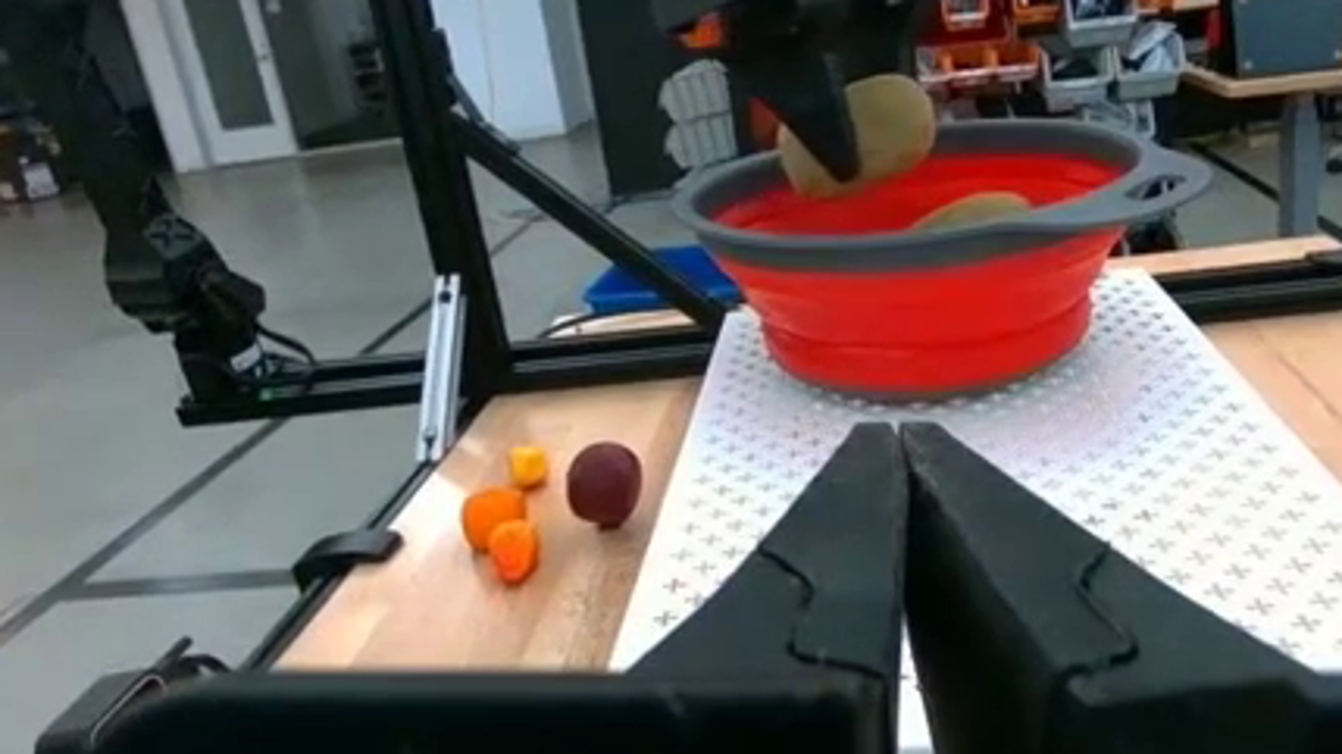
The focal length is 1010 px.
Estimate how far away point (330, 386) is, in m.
0.88
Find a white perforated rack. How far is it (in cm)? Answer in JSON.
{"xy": [1140, 436], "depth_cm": 35.4}
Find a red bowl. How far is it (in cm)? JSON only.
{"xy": [908, 314], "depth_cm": 36.6}
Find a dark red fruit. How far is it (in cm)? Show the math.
Pixel: (605, 477)
Edges: (603, 442), (603, 527)
Apparent size = 527 − 442 = 85 px
Real size ≈ 5.0 cm
Distance = focal length × real size / apparent size = 1010 × 5.0 / 85 = 59.4 cm
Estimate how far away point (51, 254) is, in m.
5.45
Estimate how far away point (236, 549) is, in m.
2.58
